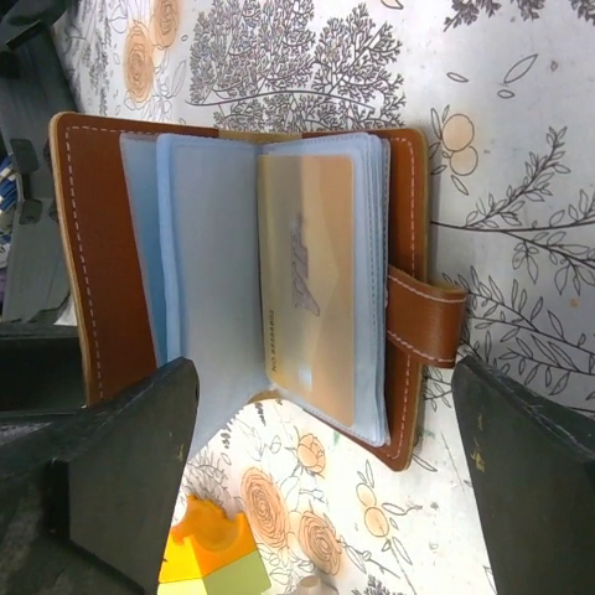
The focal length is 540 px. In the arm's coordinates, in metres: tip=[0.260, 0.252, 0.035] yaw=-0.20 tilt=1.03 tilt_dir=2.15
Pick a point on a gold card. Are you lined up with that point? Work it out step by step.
Gold card: pixel (306, 236)
Spot straight below the gripper: (361, 359)
Error right in the picture ≈ -0.020 m
Error up in the picture ≈ 0.035 m
Picture right, in the arm's axes = (cos(yaw), sin(yaw)) = (cos(-0.20), sin(-0.20)) = (0.980, -0.199)
Picture up, in the arm's axes = (-sin(yaw), cos(yaw)) = (0.199, 0.980)
Move = error right * picture right + error up * picture up = -0.020 * (0.980, -0.199) + 0.035 * (0.199, 0.980) = (-0.013, 0.038) m
New position = tip + move = (0.260, 0.252) + (-0.013, 0.038) = (0.247, 0.290) m
Distance to move = sqrt((-0.013)^2 + 0.038^2) = 0.040 m
Lined up (within 0.02 m)? 0.040 >= 0.02, so no
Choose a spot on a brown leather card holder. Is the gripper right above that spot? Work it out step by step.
Brown leather card holder: pixel (423, 306)
Spot straight below the gripper: (361, 359)
Error right in the picture ≈ 0.020 m
Error up in the picture ≈ 0.018 m
Picture right, in the arm's axes = (cos(yaw), sin(yaw)) = (cos(-0.20), sin(-0.20)) = (0.980, -0.199)
Picture up, in the arm's axes = (-sin(yaw), cos(yaw)) = (0.199, 0.980)
Move = error right * picture right + error up * picture up = 0.020 * (0.980, -0.199) + 0.018 * (0.199, 0.980) = (0.023, 0.014) m
New position = tip + move = (0.260, 0.252) + (0.023, 0.014) = (0.283, 0.266) m
Distance to move = sqrt(0.023^2 + 0.014^2) = 0.027 m
Lined up (within 0.02 m)? 0.027 >= 0.02, so no
